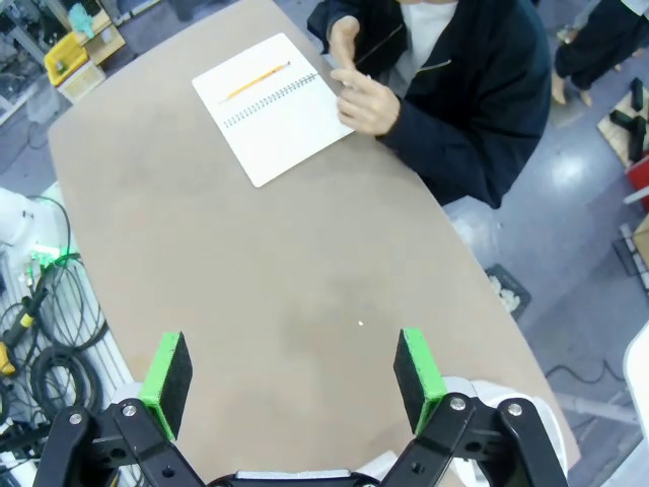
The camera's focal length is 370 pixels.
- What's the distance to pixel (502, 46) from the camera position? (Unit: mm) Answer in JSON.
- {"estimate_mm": 431}
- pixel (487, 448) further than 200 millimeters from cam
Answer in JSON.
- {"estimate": false}
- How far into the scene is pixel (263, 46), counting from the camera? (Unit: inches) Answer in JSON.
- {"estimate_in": 25.9}
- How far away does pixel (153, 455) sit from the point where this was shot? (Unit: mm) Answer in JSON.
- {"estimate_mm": 74}
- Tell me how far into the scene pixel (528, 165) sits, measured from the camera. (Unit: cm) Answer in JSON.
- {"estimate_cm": 154.0}
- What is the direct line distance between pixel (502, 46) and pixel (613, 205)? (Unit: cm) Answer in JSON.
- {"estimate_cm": 164.1}
